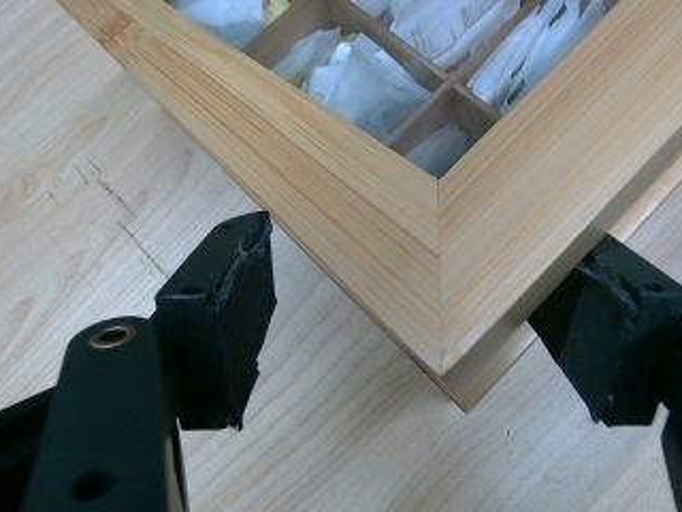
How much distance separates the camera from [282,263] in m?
0.235

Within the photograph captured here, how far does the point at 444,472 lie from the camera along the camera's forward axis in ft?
0.644

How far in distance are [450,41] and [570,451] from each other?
0.178m

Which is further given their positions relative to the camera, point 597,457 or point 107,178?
point 107,178

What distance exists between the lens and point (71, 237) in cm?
26.0

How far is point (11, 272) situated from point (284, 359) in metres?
0.162

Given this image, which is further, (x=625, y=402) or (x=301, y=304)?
(x=301, y=304)

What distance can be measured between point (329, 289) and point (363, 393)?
0.170 feet

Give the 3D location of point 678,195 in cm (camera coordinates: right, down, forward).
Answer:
(16.0, -2.9, 20.8)

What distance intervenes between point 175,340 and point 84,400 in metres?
0.018

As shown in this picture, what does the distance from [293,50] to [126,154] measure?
13.5 cm

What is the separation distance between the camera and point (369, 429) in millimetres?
207

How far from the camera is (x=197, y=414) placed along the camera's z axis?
8.2 cm

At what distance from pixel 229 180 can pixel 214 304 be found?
0.185 meters

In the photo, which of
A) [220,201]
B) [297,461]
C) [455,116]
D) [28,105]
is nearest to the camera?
[455,116]

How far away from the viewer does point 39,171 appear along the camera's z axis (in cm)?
27.5

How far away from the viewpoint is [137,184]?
0.262 m

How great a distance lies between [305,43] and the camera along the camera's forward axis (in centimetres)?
18.4

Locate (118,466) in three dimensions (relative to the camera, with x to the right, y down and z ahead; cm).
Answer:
(-2.4, 2.3, 5.2)

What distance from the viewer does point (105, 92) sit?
28.4cm

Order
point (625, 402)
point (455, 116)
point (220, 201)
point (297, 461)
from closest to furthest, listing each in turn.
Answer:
point (625, 402)
point (455, 116)
point (297, 461)
point (220, 201)

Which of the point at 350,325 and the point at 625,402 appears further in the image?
the point at 350,325

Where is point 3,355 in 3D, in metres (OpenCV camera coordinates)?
(-0.174, 0.051, 0.248)
